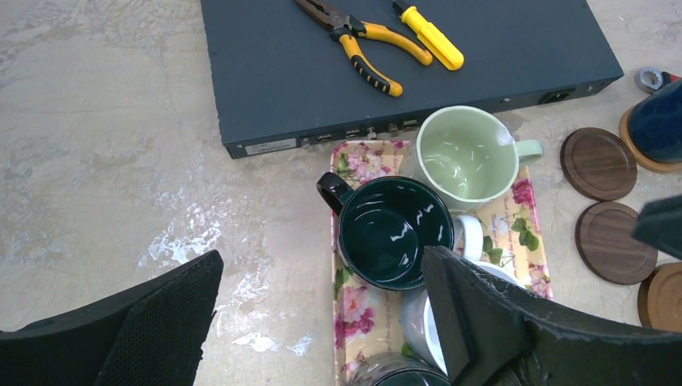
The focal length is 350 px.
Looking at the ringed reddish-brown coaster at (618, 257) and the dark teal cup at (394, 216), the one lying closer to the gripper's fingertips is the dark teal cup.
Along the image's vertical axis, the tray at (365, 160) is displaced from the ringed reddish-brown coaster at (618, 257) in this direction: up.
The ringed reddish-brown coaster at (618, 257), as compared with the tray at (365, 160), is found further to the right in the image.
